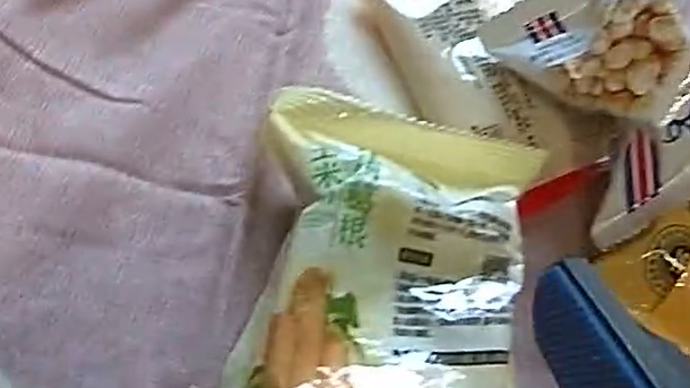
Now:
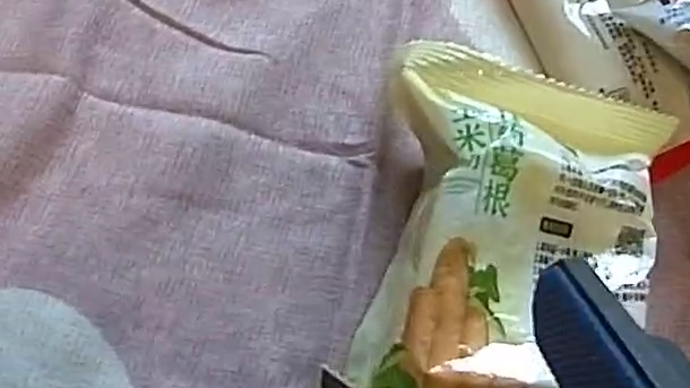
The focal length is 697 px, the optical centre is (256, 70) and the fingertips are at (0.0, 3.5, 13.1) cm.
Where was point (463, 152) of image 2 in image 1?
[320, 188]
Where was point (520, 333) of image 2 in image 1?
[379, 356]
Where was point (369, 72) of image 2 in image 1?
[244, 118]
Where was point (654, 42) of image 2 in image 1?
[527, 79]
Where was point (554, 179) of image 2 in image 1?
[410, 211]
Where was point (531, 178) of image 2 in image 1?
[387, 211]
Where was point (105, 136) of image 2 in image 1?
out of view
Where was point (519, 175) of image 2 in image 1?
[375, 209]
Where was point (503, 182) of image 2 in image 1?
[359, 215]
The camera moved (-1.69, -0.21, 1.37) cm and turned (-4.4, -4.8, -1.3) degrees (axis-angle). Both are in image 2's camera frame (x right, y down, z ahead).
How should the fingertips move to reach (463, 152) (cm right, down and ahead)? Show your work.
Same point in image 1: (320, 188)
Lens distortion: small
Without the rotation = (320, 188) rotated by (4.4, 4.8, 1.3) degrees = (376, 137)
Parallax in x = 376 - 463 = -87 px
Pixels from centre = 376 - 256 = 120 px
Depth = (focal length * move right - pixels from centre * move ahead) / parallax = (697 * (-1.69) - 120 * 1.37) / (-87) = (-1177.93 - 164.4) / (-87) = -1342.33 / (-87) = 15.4 cm
Right of the camera ~ 4.7 cm
Down from the camera ~ 1.9 cm
From the fingertips = (right, down, depth) - fingertips = (4.7, 1.9, 15.4) - (0.0, 3.5, 13.1) = (4.7, -1.6, 2.3) cm
Would closing now pinch that exact spot? no
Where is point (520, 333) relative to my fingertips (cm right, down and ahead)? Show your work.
Same point in image 1: (379, 356)
Lens distortion: too large to triangulate
Depth ~ 12.8 cm
Right of the camera ~ 5.4 cm
Down from the camera ~ 5.4 cm
From the fingertips = (right, down, depth) - fingertips = (5.4, 5.4, 12.8) - (0.0, 3.5, 13.1) = (5.4, 1.9, -0.3) cm
Would closing now pinch that exact spot? no
